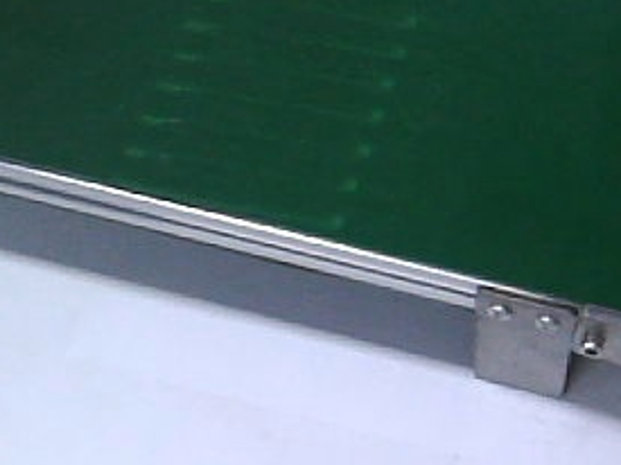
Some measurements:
depth reading for the surface at x=488, y=107: 15.1 inches
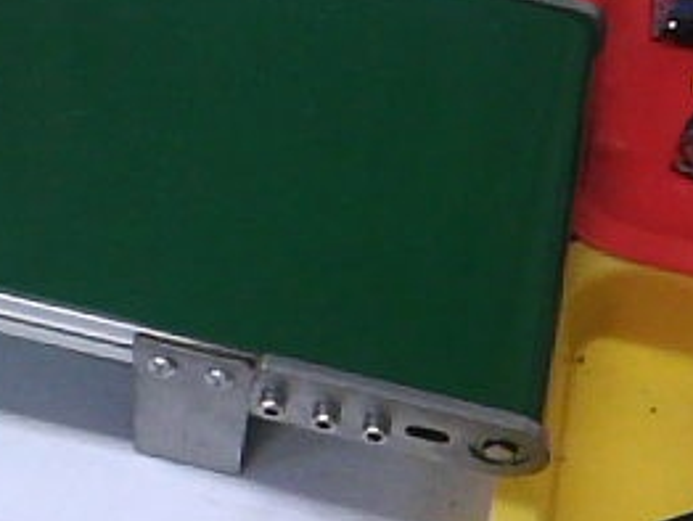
depth reading for the surface at x=445, y=202: 14.8 inches
